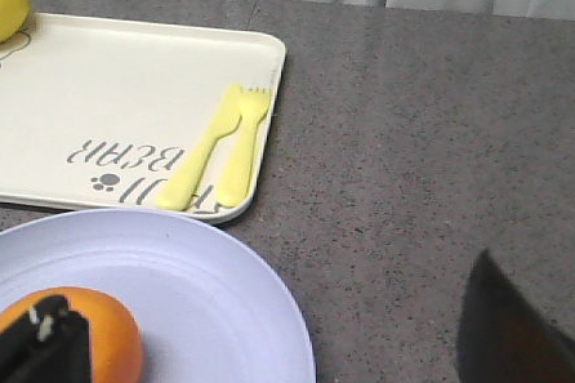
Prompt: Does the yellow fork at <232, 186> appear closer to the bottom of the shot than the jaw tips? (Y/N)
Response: N

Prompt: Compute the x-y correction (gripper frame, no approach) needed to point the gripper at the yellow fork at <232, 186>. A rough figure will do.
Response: left 2 centimeters, then down 10 centimeters

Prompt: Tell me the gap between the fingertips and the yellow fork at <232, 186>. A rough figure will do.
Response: 33 centimeters

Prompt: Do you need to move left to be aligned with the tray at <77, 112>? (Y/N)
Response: Y

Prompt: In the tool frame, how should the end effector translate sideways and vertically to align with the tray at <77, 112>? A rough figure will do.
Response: left 15 centimeters, then down 7 centimeters

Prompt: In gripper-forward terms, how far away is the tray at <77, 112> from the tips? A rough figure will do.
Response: 40 centimeters

